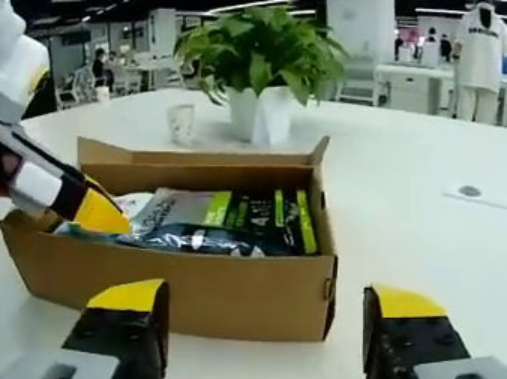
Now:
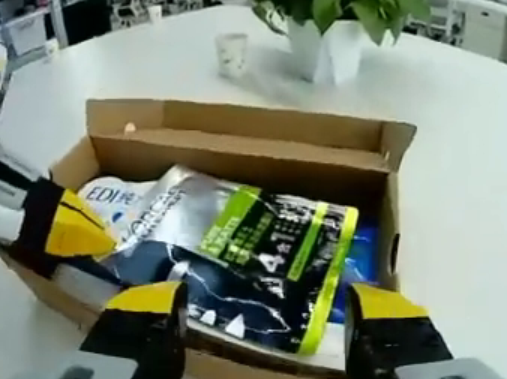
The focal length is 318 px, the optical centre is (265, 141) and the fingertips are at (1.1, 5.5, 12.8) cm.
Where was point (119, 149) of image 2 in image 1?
[107, 173]
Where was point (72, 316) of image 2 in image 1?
[68, 297]
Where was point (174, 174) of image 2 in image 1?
[162, 191]
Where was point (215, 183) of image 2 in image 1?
[193, 194]
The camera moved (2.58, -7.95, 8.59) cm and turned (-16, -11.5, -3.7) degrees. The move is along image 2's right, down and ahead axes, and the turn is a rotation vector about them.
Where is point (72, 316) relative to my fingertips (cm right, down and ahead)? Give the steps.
Same point in image 1: (68, 297)
Lens distortion: too large to triangulate
Depth by eye ≈ 19.0 cm
Right of the camera ≈ -15.3 cm
Down from the camera ≈ 14.0 cm
From the fingertips = (right, down, depth) - fingertips = (-15.3, 14.0, 19.0) - (1.1, 5.5, 12.8) = (-16.4, 8.5, 6.2) cm
Between the fingers? no
